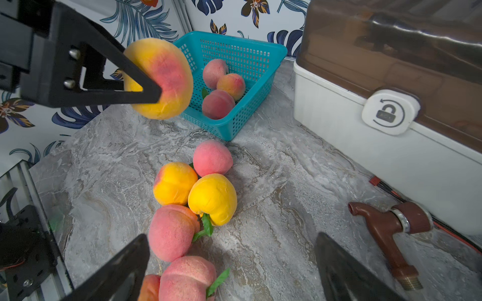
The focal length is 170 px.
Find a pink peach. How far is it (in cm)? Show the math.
Pixel: (216, 69)
Opposite edges: (205, 83), (223, 60)
Span in the image = √((223 - 205)² + (83 - 60)²) = 29 px
True span ≈ 7.7 cm
Distance from the camera = focal length × true span / span in the image = 170 × 7.7 / 29 = 45.1 cm
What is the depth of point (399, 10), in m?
0.174
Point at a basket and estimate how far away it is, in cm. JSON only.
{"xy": [253, 59], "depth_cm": 45.1}
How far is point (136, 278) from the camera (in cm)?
8.3
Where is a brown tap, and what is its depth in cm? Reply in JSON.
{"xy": [407, 217], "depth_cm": 23.0}
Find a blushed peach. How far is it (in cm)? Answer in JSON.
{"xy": [154, 54], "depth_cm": 15.7}
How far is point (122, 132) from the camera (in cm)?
50.3
